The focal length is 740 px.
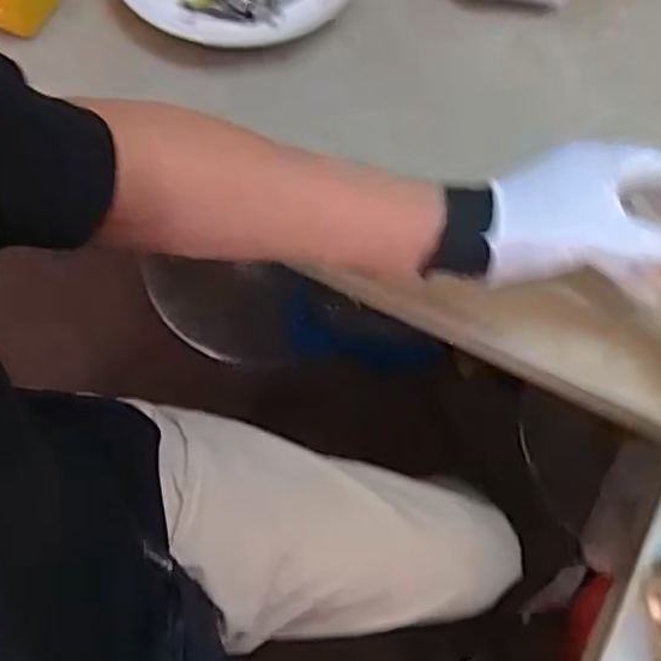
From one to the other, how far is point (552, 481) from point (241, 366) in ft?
1.717

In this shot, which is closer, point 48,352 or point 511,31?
point 511,31

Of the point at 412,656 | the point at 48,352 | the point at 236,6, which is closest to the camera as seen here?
the point at 236,6

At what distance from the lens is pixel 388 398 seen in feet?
3.962

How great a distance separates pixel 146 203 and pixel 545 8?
37.8 centimetres

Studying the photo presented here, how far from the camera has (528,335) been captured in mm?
516

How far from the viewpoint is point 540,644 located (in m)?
1.117

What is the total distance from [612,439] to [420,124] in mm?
732

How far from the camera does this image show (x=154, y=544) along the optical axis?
1.803ft

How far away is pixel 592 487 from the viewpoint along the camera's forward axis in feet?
3.797

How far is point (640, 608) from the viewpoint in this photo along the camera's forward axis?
45.9 cm

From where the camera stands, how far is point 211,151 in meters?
0.427

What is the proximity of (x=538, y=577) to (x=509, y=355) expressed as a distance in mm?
743

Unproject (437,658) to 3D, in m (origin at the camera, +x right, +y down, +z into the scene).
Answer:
(0.161, 0.497, 1.156)

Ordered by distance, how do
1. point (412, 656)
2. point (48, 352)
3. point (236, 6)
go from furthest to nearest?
point (412, 656) → point (48, 352) → point (236, 6)

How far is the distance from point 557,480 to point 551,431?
7.5 cm

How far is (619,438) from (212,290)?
669 millimetres

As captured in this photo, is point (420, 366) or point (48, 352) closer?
point (48, 352)

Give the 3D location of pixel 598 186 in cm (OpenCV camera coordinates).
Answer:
(15.4, -8.4, 42.9)

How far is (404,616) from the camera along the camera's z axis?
63.8 centimetres

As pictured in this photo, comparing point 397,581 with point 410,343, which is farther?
point 410,343

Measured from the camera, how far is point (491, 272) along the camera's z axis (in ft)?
1.447

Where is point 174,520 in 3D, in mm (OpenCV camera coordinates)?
(-119, 144, 564)
